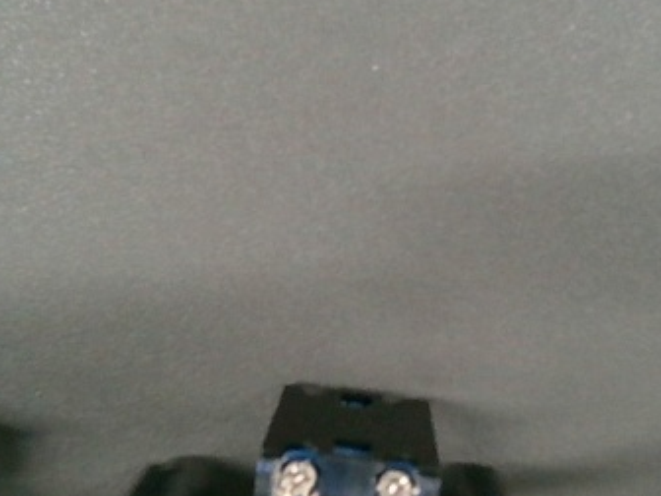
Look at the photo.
Q1. Depth to the point at 201,252, please.
[1] 33.0 cm
[2] 15.1 cm
A1. 2

Q2. Quick check: how far is the point at 16,374 from the point at 516,351?
[1] 5.4 cm
[2] 2.9 cm
[3] 10.1 cm
[4] 1.5 cm
A2. 3

Q3. What depth would a depth sensor at the camera report for the point at 583,355?
[1] 15.1 cm
[2] 7.0 cm
[3] 32.7 cm
[4] 3.2 cm
A3. 1

Q4. Estimate depth: the point at 117,83.
[1] 27.1 cm
[2] 8.0 cm
[3] 14.7 cm
A4. 3

Q5. In this picture, how far from the camera is the point at 42,119?
[1] 10.1 cm
[2] 14.9 cm
[3] 22.0 cm
[4] 6.8 cm
A5. 2

